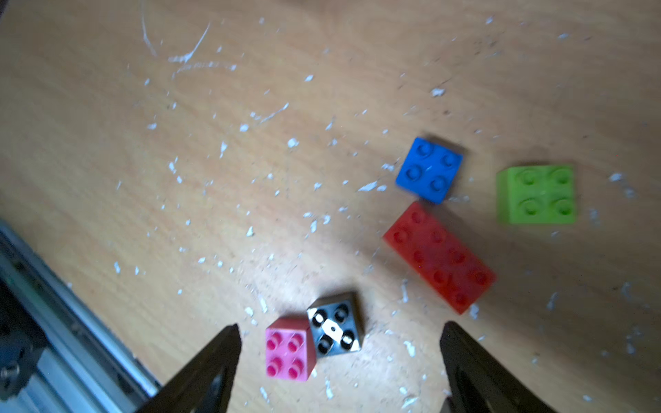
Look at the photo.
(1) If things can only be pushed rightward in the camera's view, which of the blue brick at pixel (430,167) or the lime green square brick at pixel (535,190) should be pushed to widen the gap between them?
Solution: the lime green square brick
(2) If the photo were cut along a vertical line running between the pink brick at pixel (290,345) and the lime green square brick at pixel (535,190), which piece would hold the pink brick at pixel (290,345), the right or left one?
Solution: left
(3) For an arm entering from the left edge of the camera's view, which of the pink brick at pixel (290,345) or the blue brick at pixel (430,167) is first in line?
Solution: the pink brick
